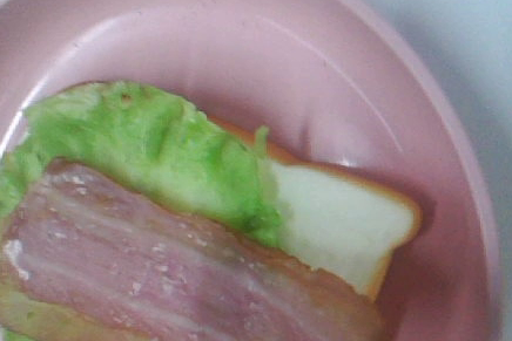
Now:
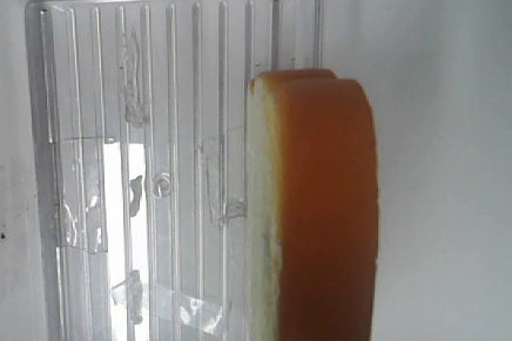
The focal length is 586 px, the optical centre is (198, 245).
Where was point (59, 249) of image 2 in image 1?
out of view
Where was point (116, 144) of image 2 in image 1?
out of view
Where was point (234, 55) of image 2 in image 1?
out of view
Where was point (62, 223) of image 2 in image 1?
out of view
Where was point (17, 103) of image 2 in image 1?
out of view
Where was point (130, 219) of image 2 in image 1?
out of view
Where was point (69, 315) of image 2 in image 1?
out of view
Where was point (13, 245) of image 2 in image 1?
out of view
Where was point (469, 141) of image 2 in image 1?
out of view
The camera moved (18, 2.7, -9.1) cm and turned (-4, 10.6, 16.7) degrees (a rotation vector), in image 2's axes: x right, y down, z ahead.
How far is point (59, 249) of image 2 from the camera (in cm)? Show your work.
Same point in image 1: out of view, so can't triangulate
Depth by eye ≈ 27.4 cm
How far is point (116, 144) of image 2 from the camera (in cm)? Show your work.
Same point in image 1: out of view, so can't triangulate
Depth by eye ≈ 25.9 cm
